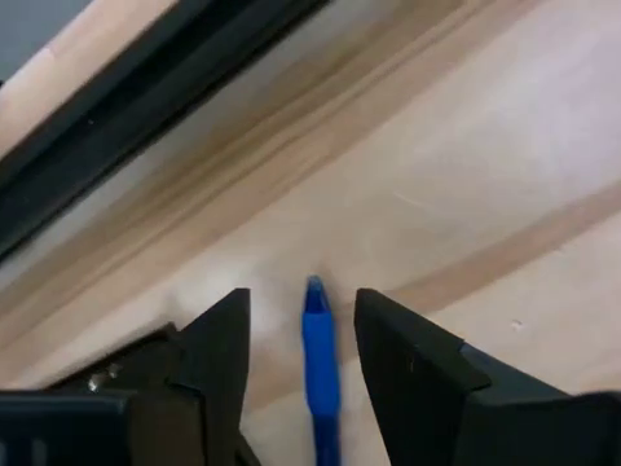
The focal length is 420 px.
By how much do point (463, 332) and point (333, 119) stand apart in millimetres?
76

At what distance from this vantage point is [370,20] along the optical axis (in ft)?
0.383

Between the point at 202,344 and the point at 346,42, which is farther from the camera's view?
the point at 346,42

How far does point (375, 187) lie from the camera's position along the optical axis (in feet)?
0.414

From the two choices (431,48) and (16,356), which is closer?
(431,48)

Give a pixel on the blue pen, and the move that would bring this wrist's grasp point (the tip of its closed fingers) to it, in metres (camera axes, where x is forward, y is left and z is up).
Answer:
(317, 369), offset (0.020, -0.002, -0.022)

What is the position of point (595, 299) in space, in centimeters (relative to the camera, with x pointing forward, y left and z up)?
(12.9, -8.2, -1.9)

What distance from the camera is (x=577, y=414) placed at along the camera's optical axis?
41 mm

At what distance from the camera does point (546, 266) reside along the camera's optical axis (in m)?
0.128

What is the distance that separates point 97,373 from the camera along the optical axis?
14.2 centimetres

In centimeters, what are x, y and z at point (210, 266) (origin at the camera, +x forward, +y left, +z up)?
(13.5, 3.3, -1.1)

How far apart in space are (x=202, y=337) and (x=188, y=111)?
77mm

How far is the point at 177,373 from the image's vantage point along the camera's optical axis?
0.062 m

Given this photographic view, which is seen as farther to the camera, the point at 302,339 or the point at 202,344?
the point at 302,339

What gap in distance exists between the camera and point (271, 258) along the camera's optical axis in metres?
0.133

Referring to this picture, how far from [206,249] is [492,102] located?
3.70 inches

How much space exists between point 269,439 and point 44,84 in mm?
134

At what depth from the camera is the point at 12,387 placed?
14.8 cm

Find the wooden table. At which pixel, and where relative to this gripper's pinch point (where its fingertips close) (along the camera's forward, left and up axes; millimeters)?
(528, 144), offset (11, -60, 44)
